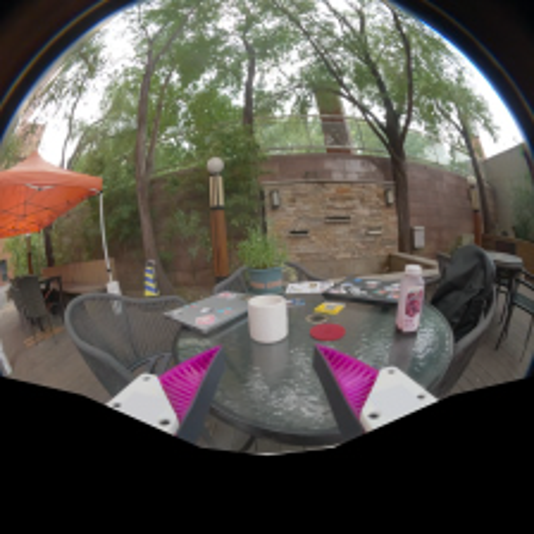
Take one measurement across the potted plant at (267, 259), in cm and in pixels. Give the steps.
Physical size: about 18.2 cm
Opposite edges: (239, 259), (284, 259)
Apparent size = 284 - 239 = 45 px
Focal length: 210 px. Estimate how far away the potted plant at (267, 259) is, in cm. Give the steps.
Depth = focal length * physical size / apparent size = 210 * 18.2 / 45 = 84.9 cm
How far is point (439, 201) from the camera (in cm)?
301.4
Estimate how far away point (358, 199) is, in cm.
325.3
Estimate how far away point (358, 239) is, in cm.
338.1
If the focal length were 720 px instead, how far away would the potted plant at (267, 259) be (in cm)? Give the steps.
Depth = focal length * physical size / apparent size = 720 * 18.2 / 45 = 291.2 cm
